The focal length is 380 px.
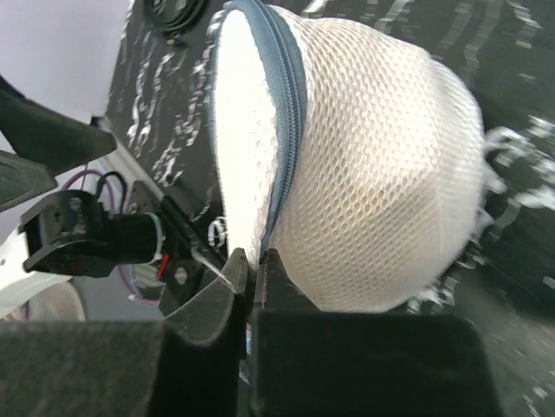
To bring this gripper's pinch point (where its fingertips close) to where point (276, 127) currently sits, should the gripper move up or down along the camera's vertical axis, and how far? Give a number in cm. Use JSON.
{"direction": "up", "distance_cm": 4.3}

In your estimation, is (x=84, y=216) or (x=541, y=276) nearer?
(x=541, y=276)

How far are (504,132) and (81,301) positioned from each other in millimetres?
720

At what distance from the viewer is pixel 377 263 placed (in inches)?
5.92

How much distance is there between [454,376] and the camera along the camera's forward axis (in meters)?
0.030

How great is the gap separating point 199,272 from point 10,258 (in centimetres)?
19.3

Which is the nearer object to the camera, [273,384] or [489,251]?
[273,384]

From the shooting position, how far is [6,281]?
1.259 ft

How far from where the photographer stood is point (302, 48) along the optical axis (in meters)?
0.120

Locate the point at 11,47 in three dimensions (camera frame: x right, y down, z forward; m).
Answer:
(-0.375, -0.227, 0.525)

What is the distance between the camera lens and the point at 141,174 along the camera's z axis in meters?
0.527

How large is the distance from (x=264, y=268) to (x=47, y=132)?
0.246 m

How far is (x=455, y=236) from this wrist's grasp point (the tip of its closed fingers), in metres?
0.084

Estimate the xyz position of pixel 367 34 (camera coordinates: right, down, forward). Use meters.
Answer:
(0.033, -0.063, 0.136)

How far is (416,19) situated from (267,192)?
0.664 feet

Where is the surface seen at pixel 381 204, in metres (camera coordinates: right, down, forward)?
(0.038, -0.001, 0.137)

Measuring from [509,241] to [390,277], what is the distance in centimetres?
9.5

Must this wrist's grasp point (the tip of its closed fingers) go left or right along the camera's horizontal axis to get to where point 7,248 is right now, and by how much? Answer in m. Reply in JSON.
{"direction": "left", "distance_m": 0.278}

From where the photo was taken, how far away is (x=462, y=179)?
14.7 cm

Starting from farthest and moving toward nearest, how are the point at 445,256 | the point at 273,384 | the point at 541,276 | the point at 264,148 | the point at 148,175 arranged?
the point at 148,175
the point at 541,276
the point at 445,256
the point at 264,148
the point at 273,384

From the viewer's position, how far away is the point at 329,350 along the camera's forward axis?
0.032 metres

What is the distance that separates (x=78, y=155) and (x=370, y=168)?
242 millimetres

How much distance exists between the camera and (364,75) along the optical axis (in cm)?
12.9

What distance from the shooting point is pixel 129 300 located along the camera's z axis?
1.784 ft

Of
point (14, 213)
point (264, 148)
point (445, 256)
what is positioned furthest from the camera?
point (14, 213)

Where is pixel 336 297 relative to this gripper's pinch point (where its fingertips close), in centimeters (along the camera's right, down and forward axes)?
(3.4, 1.9, 1.0)

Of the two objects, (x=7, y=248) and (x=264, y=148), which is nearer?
(x=264, y=148)
